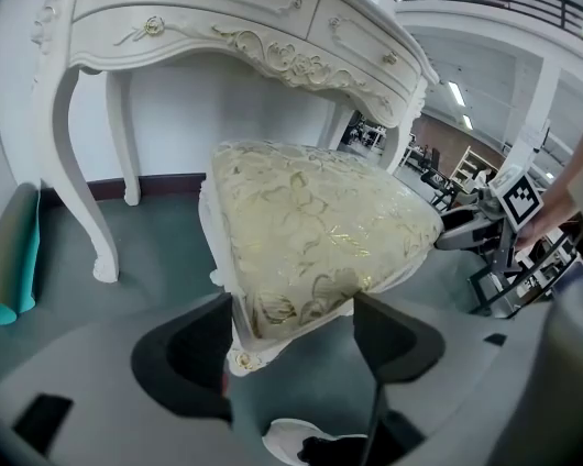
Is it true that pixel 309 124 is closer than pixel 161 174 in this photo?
No

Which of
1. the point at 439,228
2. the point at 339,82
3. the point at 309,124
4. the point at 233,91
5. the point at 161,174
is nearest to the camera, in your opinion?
the point at 439,228

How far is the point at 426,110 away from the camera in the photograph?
3.50 meters

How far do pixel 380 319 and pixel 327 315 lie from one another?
0.095 ft

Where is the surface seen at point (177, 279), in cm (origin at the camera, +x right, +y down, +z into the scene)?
(-35.4, 15.2, 46.1)

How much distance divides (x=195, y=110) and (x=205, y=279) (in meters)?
0.62

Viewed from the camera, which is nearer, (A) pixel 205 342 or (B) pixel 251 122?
(A) pixel 205 342

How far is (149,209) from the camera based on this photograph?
599 mm

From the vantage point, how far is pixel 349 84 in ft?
0.88

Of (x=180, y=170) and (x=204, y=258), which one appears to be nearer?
(x=204, y=258)

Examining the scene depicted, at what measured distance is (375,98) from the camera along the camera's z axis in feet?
1.01

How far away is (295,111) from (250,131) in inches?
9.10

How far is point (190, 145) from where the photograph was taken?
58.3 centimetres

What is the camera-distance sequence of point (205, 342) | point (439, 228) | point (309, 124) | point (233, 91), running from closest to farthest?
point (205, 342) < point (439, 228) < point (233, 91) < point (309, 124)

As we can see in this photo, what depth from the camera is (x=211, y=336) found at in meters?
0.07

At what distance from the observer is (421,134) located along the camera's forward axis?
389.0 cm

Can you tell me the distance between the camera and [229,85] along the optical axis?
46.5 centimetres

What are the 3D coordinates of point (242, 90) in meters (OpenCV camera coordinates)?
(-0.198, -0.550, 0.500)

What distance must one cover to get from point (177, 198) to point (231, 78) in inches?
22.56

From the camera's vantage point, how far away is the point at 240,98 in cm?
52.1

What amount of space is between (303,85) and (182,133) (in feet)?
1.80

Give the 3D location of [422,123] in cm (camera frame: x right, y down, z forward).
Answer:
(419.5, -339.9, 372.2)

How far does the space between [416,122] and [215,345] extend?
21.739 ft
